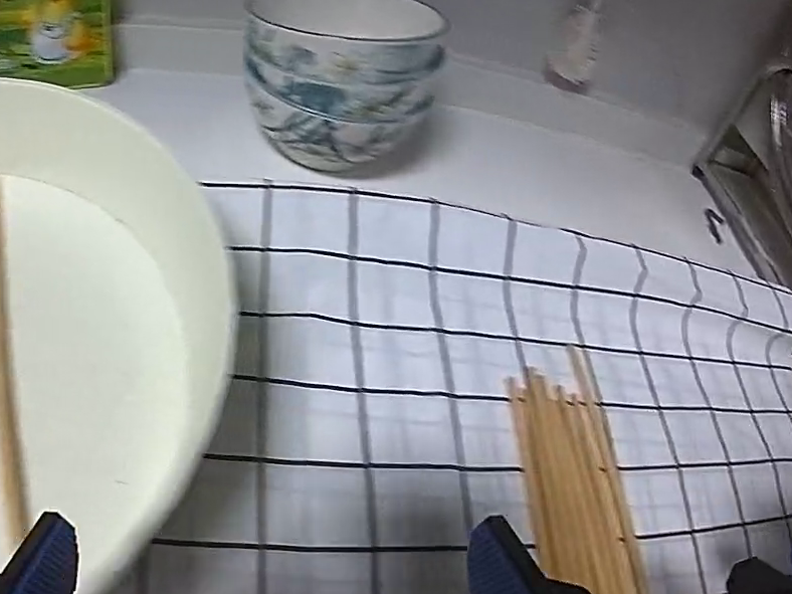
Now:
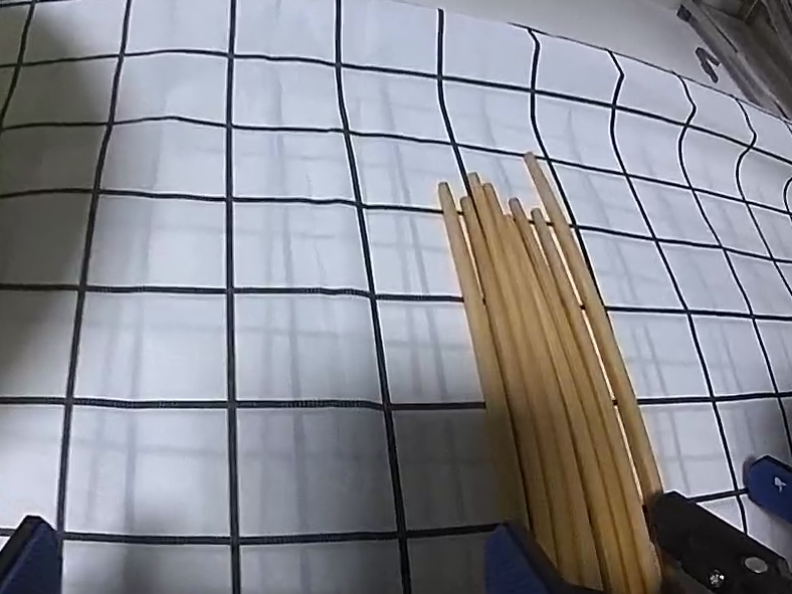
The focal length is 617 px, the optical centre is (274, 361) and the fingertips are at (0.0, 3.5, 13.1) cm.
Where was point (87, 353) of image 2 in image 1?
[272, 511]
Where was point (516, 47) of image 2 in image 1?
[565, 250]
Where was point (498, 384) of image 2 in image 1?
[544, 531]
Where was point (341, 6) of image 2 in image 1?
[436, 216]
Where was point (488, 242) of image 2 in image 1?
[540, 423]
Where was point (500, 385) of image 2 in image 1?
[545, 532]
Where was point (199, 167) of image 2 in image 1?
[336, 360]
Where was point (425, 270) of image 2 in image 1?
[496, 447]
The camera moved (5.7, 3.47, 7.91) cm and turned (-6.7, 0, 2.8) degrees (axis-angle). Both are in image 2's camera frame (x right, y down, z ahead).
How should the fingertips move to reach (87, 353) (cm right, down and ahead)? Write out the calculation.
Match in image 1: (272, 511)
Lens distortion: small
Without the rotation = (272, 511) rotated by (6.7, 0, -2.8) degrees = (277, 436)
Disparity in x = 277 - 87 = 190 px
Pixels from centre = 277 - 274 = 3 px
Depth = (focal length · move right - pixels from centre · move ahead) / disparity = (617 · 5.7 - 3 · 7.91) / 190 = (3516.9 - 23.73) / 190 = 3493.17 / 190 = 18.4 cm
Right of the camera = (x - centre x) · depth / focal length = (87 - 274) · 18.4 / 617 = -5.6 cm
Down from the camera = (y - centre y) · depth / focal length = (353 - 361) · 18.4 / 617 = -0.2 cm
From the fingertips = (right, down, depth) - fingertips = (-5.6, -0.2, 18.4) - (0.0, 3.5, 13.1) = (-5.6, -3.7, 5.3) cm
Would the fingertips close on that exact spot? no
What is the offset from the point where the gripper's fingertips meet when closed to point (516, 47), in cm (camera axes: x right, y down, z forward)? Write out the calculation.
Match in image 1: (565, 250)
Lens distortion: too large to triangulate
Depth by eye ≈ 24.4 cm
Right of the camera ≈ 11.2 cm
Down from the camera ≈ -14.6 cm
From the fingertips = (right, down, depth) - fingertips = (11.2, -14.6, 24.4) - (0.0, 3.5, 13.1) = (11.2, -18.1, 11.3) cm
Would the fingertips close on that exact spot? no
